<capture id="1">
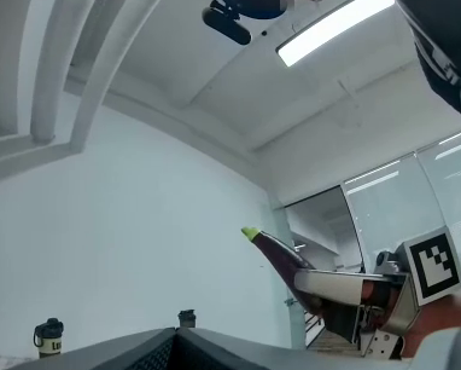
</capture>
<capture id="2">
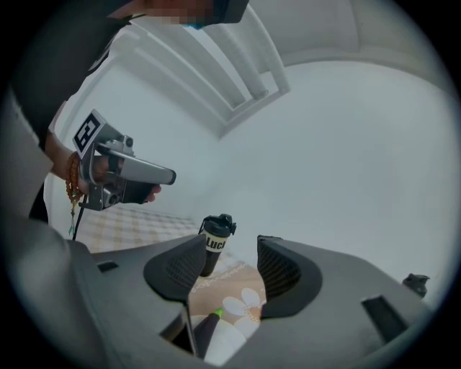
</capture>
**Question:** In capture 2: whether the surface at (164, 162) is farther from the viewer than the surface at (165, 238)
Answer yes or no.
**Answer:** Yes

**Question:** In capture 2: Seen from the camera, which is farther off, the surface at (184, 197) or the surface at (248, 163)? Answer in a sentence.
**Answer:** Comparing how far the surface at (184, 197) and the surface at (248, 163) are from the camera, the farther is the surface at (184, 197).

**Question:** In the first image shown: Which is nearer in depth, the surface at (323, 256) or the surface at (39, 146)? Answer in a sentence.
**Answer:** Measured from the camera, the closer of the surface at (323, 256) and the surface at (39, 146) is the surface at (39, 146).

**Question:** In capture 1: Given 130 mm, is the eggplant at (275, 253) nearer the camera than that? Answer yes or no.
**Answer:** No

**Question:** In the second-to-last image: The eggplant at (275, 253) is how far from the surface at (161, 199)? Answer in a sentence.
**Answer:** From the surface at (161, 199) to the eggplant at (275, 253) it is 1120 mm.

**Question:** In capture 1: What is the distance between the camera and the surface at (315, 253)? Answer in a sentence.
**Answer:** From where the picture was taken, the surface at (315, 253) is about 3370 mm away.

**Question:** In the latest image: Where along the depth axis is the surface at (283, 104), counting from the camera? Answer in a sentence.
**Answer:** Relative to the camera, the surface at (283, 104) sits at a depth of 613 mm.

